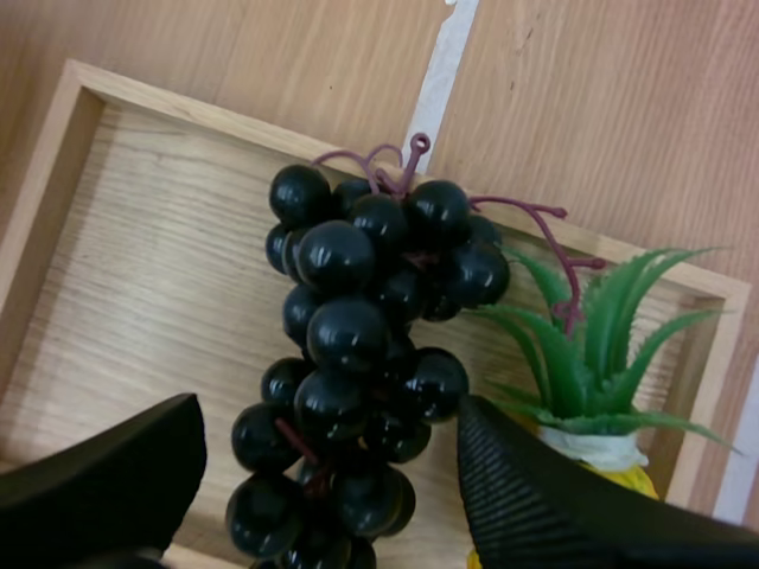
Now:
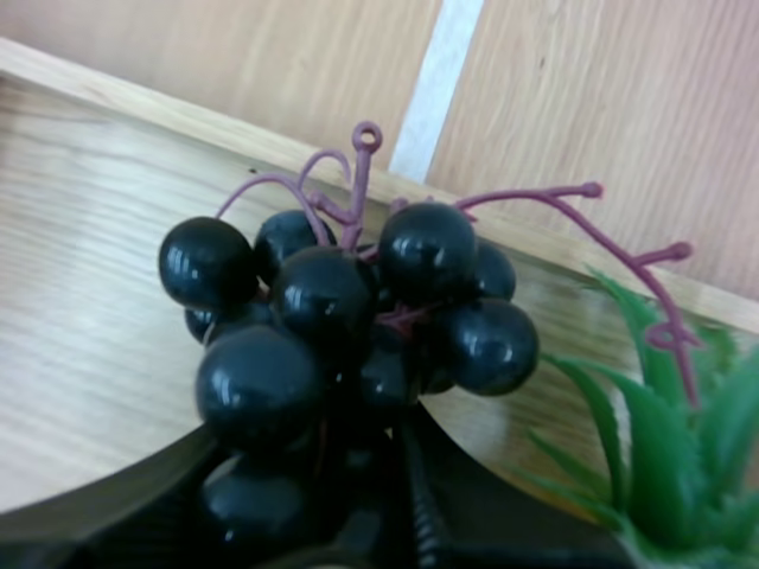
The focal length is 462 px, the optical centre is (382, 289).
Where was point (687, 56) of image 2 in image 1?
[621, 79]
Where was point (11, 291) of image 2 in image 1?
[110, 262]
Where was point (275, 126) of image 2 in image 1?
[310, 135]
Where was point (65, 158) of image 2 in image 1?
[152, 161]
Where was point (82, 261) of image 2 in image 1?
[164, 238]
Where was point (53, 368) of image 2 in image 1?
[142, 321]
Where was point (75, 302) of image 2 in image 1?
[159, 270]
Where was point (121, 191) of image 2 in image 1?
[194, 185]
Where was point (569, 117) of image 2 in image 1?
[534, 126]
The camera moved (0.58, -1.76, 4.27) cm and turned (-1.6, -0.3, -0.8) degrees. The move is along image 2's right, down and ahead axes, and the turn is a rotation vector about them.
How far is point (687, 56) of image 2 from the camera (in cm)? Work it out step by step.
In image 1: (621, 79)
Lens distortion: small
Corrected for the turn = (621, 79) rotated by (1.6, 0.3, 0.8) degrees = (630, 66)
Disparity in x = 630 - 687 = -57 px
Pixels from centre = 630 - 382 = 248 px
Depth = (focal length · move right - pixels from centre · move ahead) / disparity = (462 · 0.58 - 248 · 4.27) / (-57) = (267.96 - 1058.96) / (-57) = -791 / (-57) = 13.9 cm
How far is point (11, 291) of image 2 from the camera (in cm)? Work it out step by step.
In image 1: (110, 262)
Lens distortion: small
Corrected for the turn = (110, 262) rotated by (1.6, 0.3, 0.8) degrees = (113, 245)
Disparity in x = 113 - 11 = 102 px
Pixels from centre = 113 - 382 = -269 px
Depth = (focal length · move right - pixels from centre · move ahead) / disparity = (462 · 0.58 - (-269) · 4.27) / 102 = (267.96 - (-1148.63)) / 102 = 1416.59 / 102 = 13.9 cm
